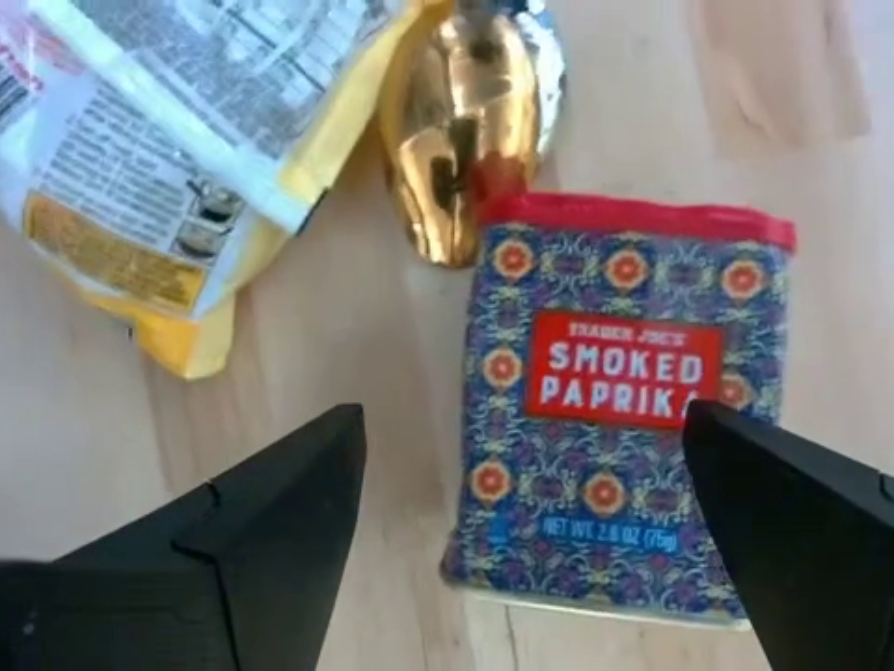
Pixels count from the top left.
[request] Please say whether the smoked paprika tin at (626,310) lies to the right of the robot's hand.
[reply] Yes.
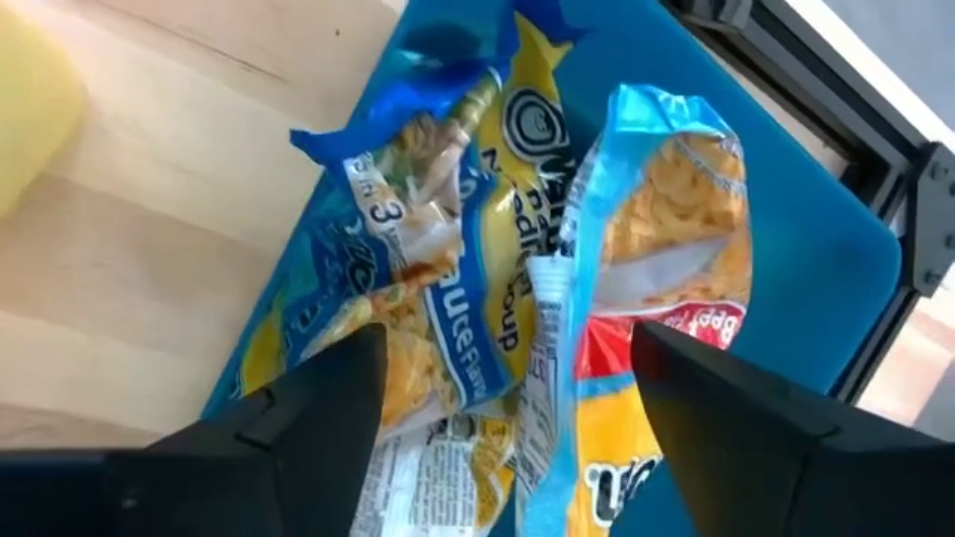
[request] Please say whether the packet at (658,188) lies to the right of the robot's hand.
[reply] Yes.
